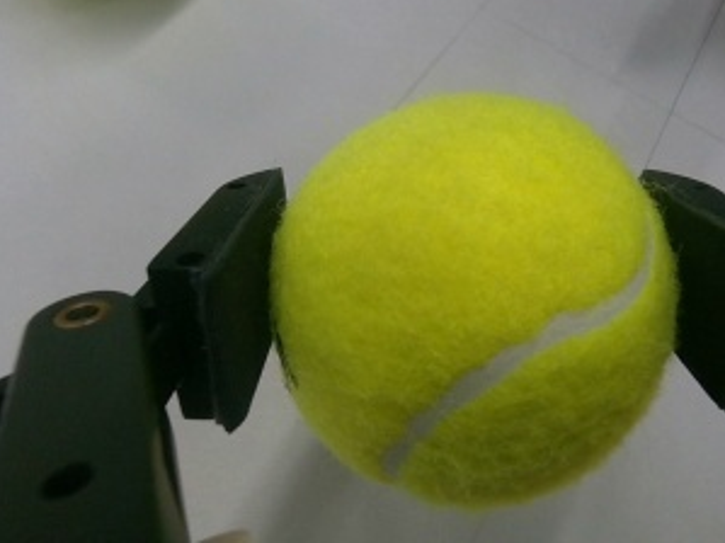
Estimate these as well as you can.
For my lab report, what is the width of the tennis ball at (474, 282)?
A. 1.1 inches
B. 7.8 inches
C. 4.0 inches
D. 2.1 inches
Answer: D
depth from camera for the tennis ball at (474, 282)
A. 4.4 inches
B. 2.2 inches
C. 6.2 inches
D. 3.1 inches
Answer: B
